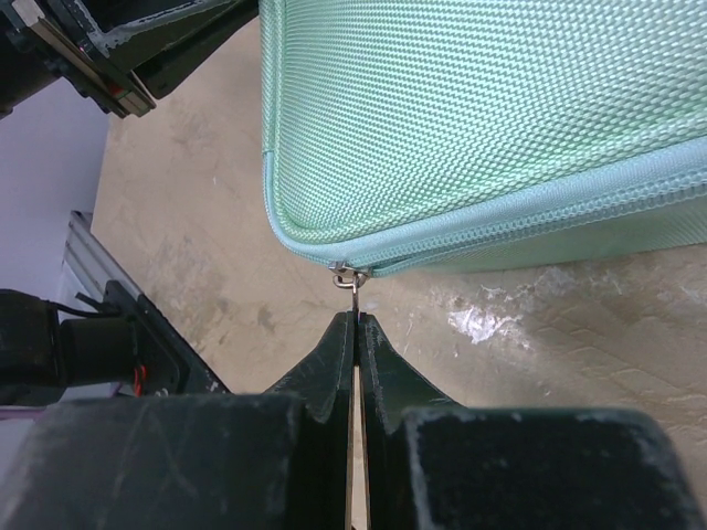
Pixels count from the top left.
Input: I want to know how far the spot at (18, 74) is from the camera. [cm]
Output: Estimated at 17.2 cm.
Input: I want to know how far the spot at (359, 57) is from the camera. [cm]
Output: Estimated at 12.6 cm.
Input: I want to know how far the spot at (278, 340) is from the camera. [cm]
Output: Estimated at 29.5 cm.
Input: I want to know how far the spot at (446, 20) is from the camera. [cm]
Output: Estimated at 10.8 cm.
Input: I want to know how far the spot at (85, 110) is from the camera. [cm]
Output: Estimated at 56.6 cm.
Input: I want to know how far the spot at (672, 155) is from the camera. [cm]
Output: Estimated at 7.7 cm.
